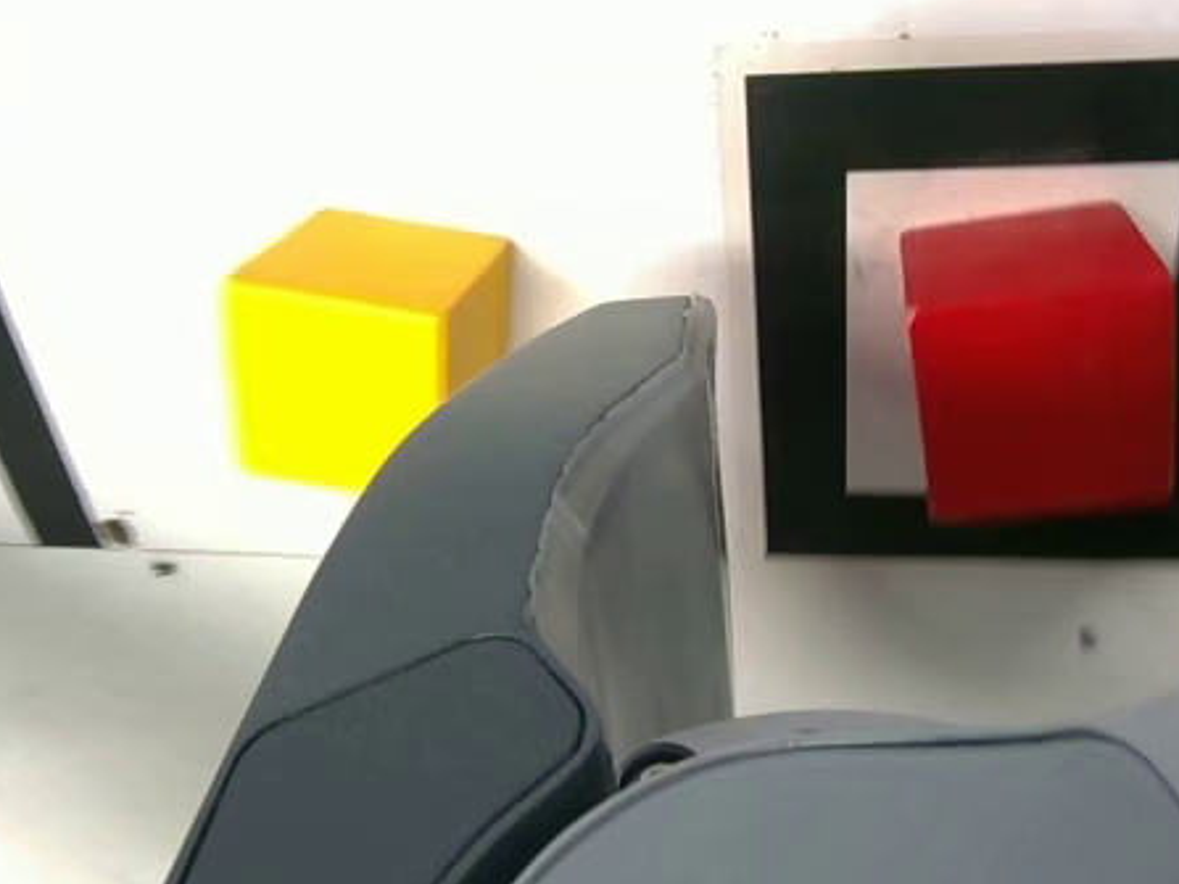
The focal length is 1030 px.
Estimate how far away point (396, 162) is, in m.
0.20
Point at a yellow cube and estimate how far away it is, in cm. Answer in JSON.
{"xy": [362, 320], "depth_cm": 17.4}
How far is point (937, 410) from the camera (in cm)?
16.9
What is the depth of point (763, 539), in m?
0.23
